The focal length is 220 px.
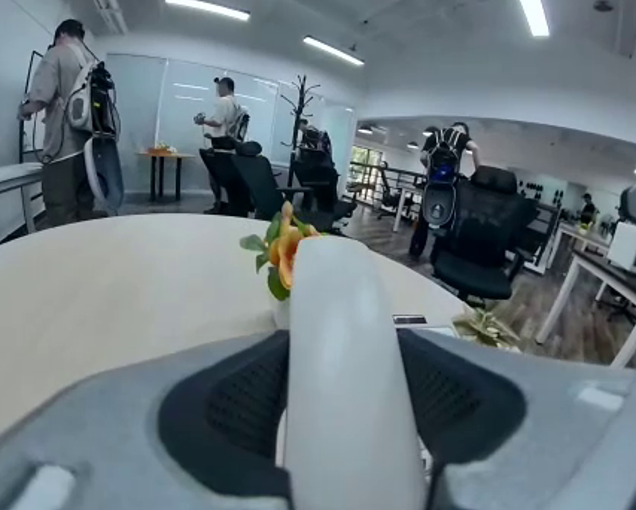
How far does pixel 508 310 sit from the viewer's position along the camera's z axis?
167.8 cm

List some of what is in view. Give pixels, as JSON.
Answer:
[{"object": "handset", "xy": [343, 369]}]

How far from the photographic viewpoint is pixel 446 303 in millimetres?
391

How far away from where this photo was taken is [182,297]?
33.1 centimetres

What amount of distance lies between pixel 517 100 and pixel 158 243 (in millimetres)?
4398

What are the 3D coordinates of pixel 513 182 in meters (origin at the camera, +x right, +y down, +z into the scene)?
(1.373, -0.480, 1.187)

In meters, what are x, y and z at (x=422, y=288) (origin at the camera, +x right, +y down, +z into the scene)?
(0.216, 0.074, 0.440)

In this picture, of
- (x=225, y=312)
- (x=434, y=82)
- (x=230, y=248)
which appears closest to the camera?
(x=225, y=312)

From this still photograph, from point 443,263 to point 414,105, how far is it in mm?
3996

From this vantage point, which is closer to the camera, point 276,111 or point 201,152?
point 201,152

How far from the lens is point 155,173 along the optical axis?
3.303 metres

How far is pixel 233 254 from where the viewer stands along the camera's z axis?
0.487 meters

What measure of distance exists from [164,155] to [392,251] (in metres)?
3.350

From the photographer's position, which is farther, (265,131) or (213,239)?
(265,131)

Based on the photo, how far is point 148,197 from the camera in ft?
10.644

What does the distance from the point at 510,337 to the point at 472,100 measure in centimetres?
436.0

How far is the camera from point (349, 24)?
282.8 centimetres

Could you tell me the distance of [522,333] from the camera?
139.3 cm
